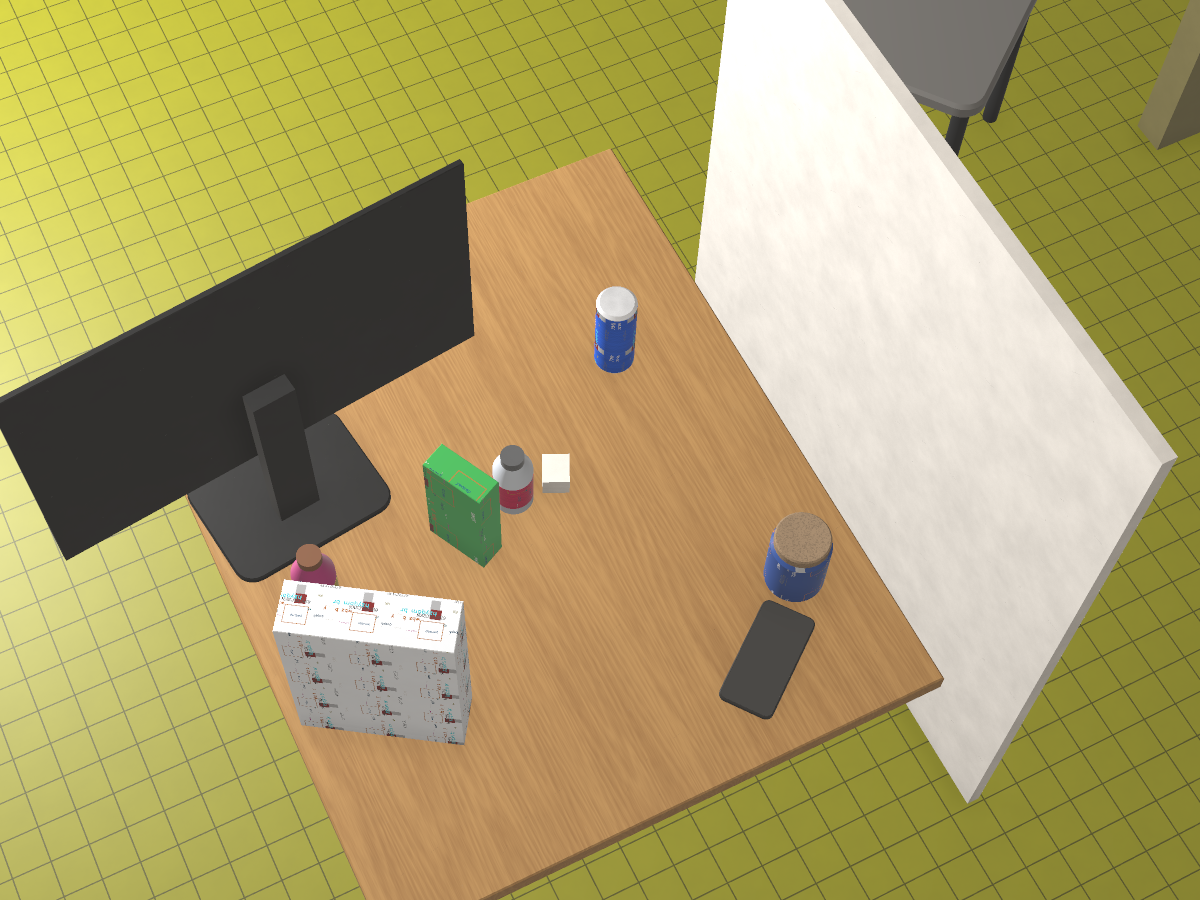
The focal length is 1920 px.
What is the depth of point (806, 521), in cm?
232.2
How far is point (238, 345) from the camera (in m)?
2.111
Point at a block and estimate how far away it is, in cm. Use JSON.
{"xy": [555, 473], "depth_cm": 243.8}
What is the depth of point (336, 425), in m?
2.486
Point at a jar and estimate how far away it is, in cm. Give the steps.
Position in the image: (798, 557)
Opposite edges: (768, 550), (828, 563)
Apparent size = √((828 − 768)² + (563 − 550)²) = 61 px
Actual size ≈ 7.4 cm
Distance = focal length × actual size ÷ apparent size = 1920 × 7.4 ÷ 61 = 232.9 cm
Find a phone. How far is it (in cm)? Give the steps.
Position in the image: (767, 659)
Opposite edges: (743, 709), (790, 609)
Apparent size = √((790 − 743)² + (709 − 609)²) = 110 px
Actual size ≈ 14.2 cm
Distance = focal length × actual size ÷ apparent size = 1920 × 14.2 ÷ 110 = 247.9 cm
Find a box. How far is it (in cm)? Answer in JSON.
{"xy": [463, 505], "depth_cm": 228.8}
